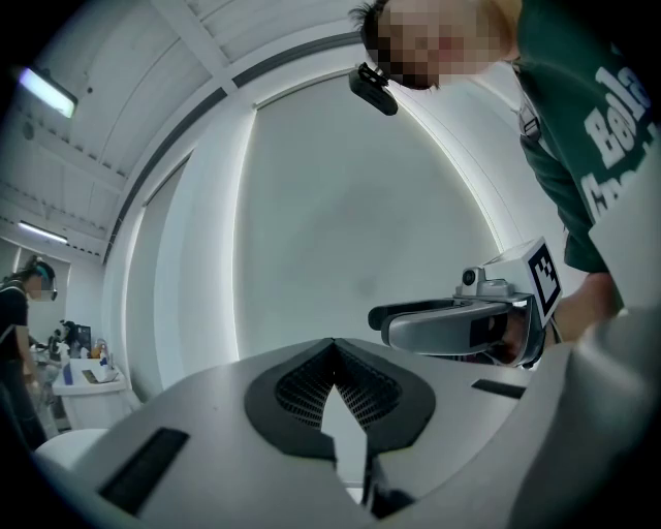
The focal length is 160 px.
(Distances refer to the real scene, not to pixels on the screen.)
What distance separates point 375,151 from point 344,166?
4.61 inches

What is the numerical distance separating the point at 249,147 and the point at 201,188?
1.360ft

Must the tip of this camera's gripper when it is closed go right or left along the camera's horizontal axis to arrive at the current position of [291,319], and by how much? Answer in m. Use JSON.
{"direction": "left", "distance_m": 0.109}

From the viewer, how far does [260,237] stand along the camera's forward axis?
1.542 feet

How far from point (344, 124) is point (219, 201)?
22.72 inches

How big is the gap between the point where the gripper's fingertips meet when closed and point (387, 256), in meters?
0.278

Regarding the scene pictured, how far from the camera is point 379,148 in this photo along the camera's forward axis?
429 mm

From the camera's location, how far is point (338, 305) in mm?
356

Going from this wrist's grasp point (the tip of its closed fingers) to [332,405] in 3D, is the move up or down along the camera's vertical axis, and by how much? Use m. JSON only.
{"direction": "down", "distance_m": 0.284}

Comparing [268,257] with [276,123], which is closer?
[268,257]

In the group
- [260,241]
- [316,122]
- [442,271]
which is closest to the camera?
[442,271]

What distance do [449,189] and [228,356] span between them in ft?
2.625

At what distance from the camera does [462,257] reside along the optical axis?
301mm

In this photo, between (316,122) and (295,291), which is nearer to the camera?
(295,291)

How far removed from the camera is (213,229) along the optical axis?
45.1cm

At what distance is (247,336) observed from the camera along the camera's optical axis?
0.406 m

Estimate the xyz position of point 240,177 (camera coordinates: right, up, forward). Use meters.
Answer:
(-0.415, 0.398, 0.597)

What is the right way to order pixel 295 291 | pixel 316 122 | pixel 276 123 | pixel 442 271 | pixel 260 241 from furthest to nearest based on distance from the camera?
1. pixel 276 123
2. pixel 316 122
3. pixel 260 241
4. pixel 295 291
5. pixel 442 271

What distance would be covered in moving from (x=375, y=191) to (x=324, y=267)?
24.8 centimetres

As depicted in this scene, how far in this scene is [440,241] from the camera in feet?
1.059

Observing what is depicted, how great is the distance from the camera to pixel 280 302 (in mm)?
399

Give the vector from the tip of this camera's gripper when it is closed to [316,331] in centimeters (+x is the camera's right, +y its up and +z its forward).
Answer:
(-4.4, -10.7, 24.6)

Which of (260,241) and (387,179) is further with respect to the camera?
(260,241)

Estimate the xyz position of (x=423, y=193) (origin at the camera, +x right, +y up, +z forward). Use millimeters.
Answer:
(245, 188, 358)

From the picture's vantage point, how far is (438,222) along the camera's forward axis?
33.3 centimetres

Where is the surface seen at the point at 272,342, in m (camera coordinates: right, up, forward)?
(-0.160, -0.211, 0.380)

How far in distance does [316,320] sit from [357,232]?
23.9 cm
